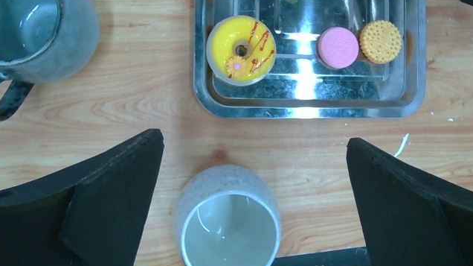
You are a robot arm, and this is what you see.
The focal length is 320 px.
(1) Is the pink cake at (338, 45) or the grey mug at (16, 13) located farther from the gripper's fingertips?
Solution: the grey mug
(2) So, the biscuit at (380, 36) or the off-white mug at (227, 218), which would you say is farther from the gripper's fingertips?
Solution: the biscuit
